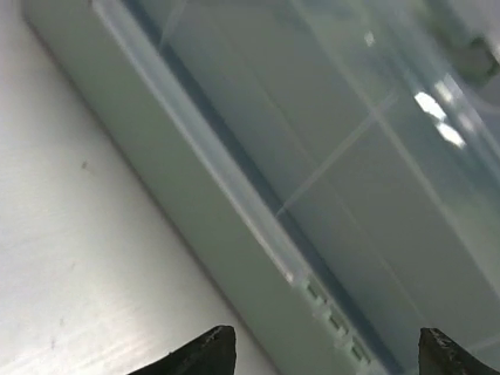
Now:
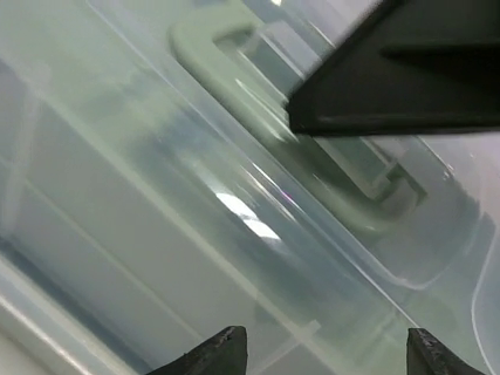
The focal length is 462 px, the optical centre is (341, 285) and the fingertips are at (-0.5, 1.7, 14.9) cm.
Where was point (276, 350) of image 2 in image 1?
[355, 131]
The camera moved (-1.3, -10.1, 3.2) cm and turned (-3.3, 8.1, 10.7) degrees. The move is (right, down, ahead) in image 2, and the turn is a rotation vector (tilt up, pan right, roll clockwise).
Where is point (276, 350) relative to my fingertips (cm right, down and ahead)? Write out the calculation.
In image 1: (355, 131)
Lens distortion: small
Without the rotation = (355, 131) rotated by (3.3, -8.1, -10.7) degrees = (257, 105)
Shift in y = 105 − 350 = -245 px
Pixels from centre = 105 − 285 = -180 px
Depth = (focal length × move down − pixels from centre × move ahead) / shift = (462 × (-10.1) − (-180) × 3.2) / (-245) = (-4666.2 − (-576)) / (-245) = -4090.2 / (-245) = 16.7 cm
Right of the camera = (x − centre x) × depth / focal length = (276 − 341) × 16.7 / 462 = -2.3 cm
Down from the camera = (y − centre y) × depth / focal length = (350 − 285) × 16.7 / 462 = 2.3 cm
From the fingertips = (right, down, depth) − fingertips = (-2.3, 2.3, 16.7) − (-0.5, 1.7, 14.9) = (-1.8, 0.6, 1.8) cm
Would closing now pinch that exact spot? maybe
